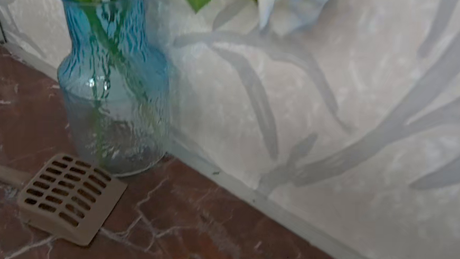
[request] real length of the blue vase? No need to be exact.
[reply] 7 in
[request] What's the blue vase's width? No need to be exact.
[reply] 5 in
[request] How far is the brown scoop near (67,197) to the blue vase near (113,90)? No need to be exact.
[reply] 5 in
